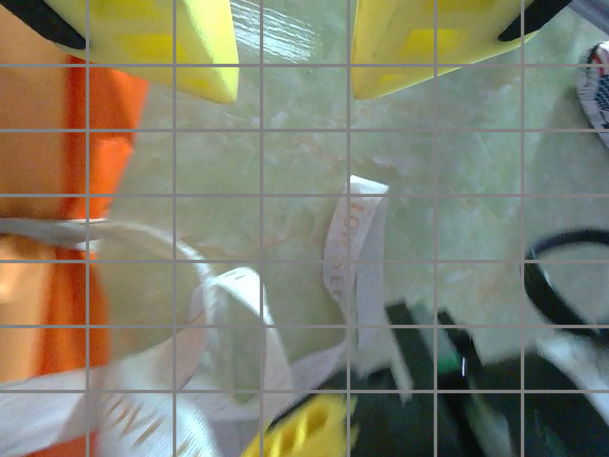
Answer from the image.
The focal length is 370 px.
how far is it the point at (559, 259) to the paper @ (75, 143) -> 43.3 centimetres
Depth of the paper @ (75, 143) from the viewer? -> 12.9 centimetres
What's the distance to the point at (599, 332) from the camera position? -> 9.1 centimetres
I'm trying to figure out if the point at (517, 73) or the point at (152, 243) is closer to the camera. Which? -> the point at (152, 243)
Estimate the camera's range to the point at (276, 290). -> 23.5 centimetres
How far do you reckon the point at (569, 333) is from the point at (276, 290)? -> 16.5 centimetres
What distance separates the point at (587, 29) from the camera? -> 37.6 centimetres
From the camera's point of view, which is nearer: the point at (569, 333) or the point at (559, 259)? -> the point at (569, 333)
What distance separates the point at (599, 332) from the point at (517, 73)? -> 31.4 centimetres
